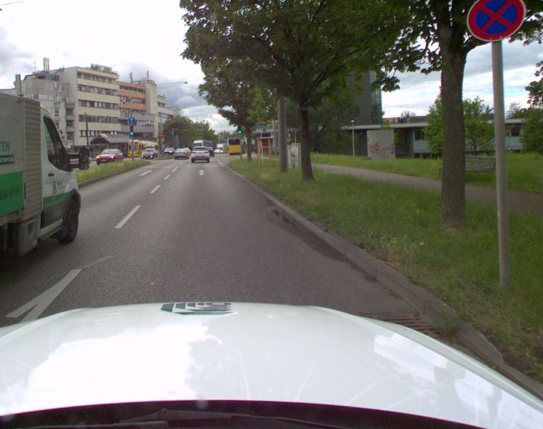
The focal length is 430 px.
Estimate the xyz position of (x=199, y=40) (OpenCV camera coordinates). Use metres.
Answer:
(-1.92, -4.53, 10.73)

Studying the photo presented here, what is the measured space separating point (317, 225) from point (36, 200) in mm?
4514

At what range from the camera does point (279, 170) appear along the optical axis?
19.0 meters

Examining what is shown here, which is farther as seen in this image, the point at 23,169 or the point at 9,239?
the point at 23,169

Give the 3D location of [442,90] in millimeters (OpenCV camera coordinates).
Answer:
(2501, -1863, 6813)

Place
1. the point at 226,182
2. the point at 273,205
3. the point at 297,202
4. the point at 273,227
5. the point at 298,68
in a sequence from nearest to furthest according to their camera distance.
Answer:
the point at 273,227 → the point at 297,202 → the point at 273,205 → the point at 298,68 → the point at 226,182

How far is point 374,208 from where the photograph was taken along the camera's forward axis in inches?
315

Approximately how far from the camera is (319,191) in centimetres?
1141

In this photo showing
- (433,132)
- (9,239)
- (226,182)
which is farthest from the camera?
(433,132)

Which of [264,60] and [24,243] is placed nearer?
[24,243]

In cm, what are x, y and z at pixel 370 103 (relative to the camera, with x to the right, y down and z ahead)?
(1379, -1596, 6411)

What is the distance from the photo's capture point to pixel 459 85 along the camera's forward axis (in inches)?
264

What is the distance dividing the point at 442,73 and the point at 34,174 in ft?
19.7

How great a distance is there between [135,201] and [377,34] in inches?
305

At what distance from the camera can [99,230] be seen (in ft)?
24.7

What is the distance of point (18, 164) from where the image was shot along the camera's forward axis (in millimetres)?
4343

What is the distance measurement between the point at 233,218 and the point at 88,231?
9.65ft

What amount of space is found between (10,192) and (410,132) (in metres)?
67.0

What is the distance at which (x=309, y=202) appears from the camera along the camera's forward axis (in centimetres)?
942

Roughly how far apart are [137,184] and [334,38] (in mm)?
9840

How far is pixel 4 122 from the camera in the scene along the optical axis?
3954 mm

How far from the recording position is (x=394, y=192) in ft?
34.5
